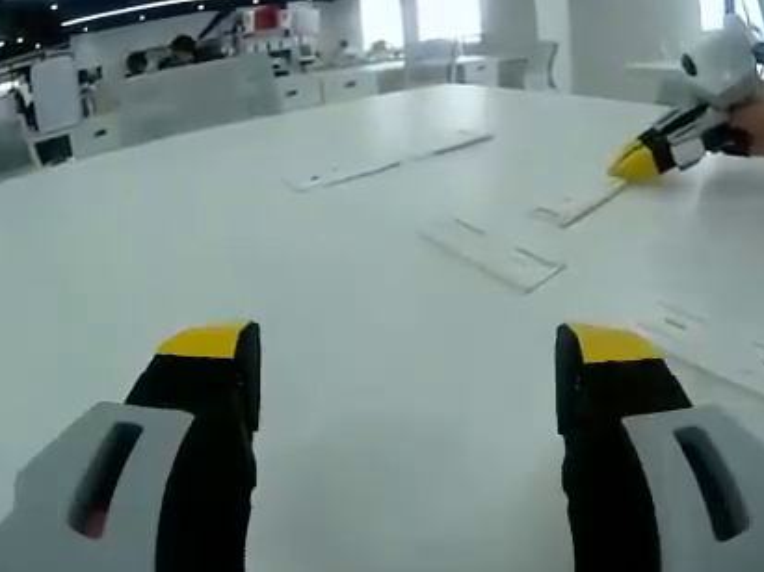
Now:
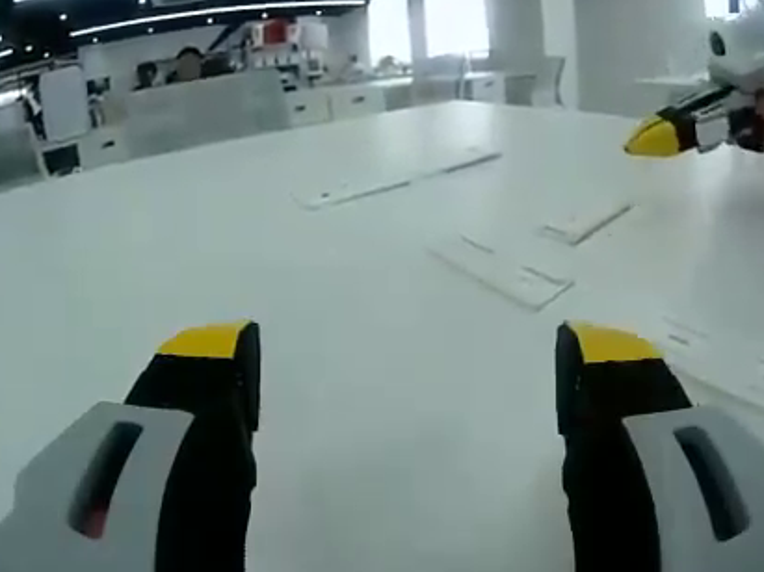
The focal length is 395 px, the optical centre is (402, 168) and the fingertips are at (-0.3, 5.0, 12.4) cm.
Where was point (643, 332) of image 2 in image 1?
[641, 326]
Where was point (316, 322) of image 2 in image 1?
[310, 309]
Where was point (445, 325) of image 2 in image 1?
[436, 309]
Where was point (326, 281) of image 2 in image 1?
[318, 266]
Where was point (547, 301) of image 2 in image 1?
[539, 283]
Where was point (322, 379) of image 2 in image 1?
[318, 369]
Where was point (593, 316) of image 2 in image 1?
[592, 313]
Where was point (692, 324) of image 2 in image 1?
[689, 309]
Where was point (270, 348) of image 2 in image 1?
[268, 345]
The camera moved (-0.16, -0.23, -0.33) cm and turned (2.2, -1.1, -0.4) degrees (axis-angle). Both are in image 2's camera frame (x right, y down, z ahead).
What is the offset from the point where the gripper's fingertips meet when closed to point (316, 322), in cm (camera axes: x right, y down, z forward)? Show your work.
Match in image 1: (310, 309)
Lens distortion: small
Corrected for the turn = (310, 309) rotated by (-2.2, 1.1, 0.4) degrees = (316, 325)
Parallax in y = 325 − 322 = 3 px, too small to triangulate
Depth by eye ≈ 23.0 cm
Right of the camera ≈ -5.4 cm
Down from the camera ≈ 9.7 cm
Offset = (right, down, depth) − fingertips = (-5.4, 9.7, 23.0) − (-0.3, 5.0, 12.4) = (-5.1, 4.7, 10.6) cm
Between the fingers? no
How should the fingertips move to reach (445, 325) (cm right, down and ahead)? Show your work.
Match in image 1: (436, 309)
Lens distortion: small
Corrected for the turn = (436, 309) rotated by (-2.2, 1.1, 0.4) degrees = (443, 327)
Parallax in x = 443 − 445 = -2 px, too small to triangulate
Depth by eye ≈ 21.9 cm
Right of the camera ≈ 2.5 cm
Down from the camera ≈ 9.3 cm
Offset = (right, down, depth) − fingertips = (2.5, 9.3, 21.9) − (-0.3, 5.0, 12.4) = (2.8, 4.3, 9.5) cm
Between the fingers? no
